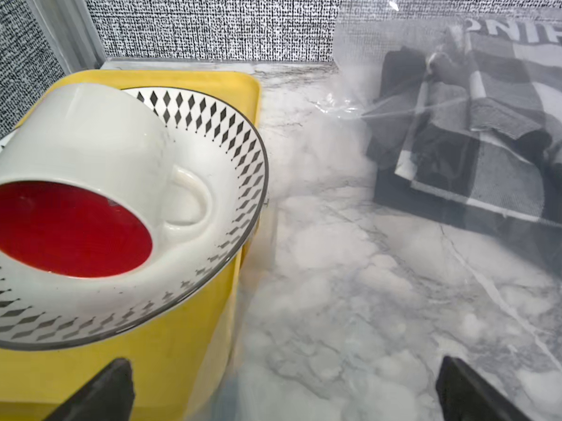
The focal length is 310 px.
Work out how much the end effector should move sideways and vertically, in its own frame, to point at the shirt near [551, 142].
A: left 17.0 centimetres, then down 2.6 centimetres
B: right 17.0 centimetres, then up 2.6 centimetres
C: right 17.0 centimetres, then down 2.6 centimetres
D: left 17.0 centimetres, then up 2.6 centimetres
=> B
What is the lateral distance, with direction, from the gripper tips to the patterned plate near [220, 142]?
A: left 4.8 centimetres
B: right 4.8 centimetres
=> A
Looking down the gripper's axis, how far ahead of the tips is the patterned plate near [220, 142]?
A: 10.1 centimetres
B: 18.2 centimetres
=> B
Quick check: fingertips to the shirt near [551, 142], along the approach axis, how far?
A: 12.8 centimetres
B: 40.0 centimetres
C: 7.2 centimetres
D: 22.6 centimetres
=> A
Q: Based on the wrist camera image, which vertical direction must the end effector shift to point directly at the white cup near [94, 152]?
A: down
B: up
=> B
